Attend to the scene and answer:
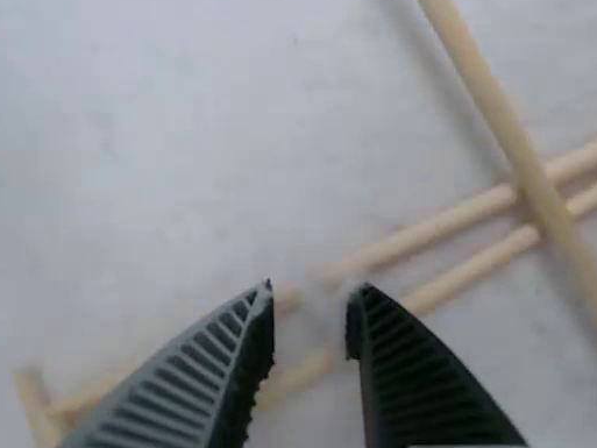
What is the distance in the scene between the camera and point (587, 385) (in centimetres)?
12.8

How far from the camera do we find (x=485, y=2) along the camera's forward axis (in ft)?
0.37

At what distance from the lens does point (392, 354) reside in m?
0.10

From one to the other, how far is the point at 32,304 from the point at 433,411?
4.25 inches

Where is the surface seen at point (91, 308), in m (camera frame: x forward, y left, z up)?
(0.140, 0.054, -0.022)

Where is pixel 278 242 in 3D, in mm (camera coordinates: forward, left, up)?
(130, 5, -5)

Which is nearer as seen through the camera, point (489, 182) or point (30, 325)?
point (489, 182)

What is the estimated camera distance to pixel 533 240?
0.12 metres

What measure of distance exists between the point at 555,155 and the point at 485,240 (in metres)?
0.02

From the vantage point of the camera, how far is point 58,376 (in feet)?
0.48

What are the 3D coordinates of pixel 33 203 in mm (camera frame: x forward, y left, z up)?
(136, 68, 5)

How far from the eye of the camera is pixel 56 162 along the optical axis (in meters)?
0.13

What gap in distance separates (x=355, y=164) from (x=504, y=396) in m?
0.07

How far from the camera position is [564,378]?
12.9 centimetres

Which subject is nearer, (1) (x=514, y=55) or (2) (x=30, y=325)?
(1) (x=514, y=55)

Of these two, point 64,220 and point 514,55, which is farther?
point 64,220

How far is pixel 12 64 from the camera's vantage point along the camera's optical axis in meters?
0.13

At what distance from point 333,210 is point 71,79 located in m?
0.07

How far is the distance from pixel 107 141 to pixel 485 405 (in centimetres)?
10.2

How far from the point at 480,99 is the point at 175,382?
87 millimetres

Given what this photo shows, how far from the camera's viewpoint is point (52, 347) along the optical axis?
0.473ft
